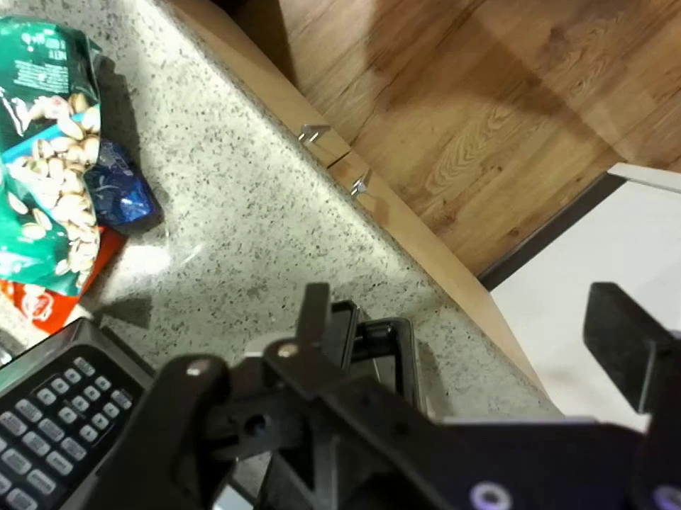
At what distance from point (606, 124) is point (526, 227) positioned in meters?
0.301

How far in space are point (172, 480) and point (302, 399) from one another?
0.028m

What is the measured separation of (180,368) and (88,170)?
346 mm

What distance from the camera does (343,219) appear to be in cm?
44.0

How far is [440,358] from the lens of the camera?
18.27 inches

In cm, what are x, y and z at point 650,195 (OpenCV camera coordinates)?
(61.2, -11.7, 99.9)

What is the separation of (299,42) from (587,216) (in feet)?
2.538

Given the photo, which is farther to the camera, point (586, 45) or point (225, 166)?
point (586, 45)

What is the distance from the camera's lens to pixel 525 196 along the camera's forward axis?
126.4cm

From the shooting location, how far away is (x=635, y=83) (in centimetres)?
117.8

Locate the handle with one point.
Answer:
(398, 347)

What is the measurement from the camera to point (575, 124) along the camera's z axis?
121.2 cm

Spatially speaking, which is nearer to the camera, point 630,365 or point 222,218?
point 630,365

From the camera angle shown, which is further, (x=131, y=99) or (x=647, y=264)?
(x=647, y=264)

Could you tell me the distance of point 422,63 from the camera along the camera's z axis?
3.965ft

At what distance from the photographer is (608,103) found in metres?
1.194

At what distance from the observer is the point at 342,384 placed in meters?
0.098

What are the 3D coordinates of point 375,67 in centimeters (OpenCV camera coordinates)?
(8.3, -44.0, 121.9)
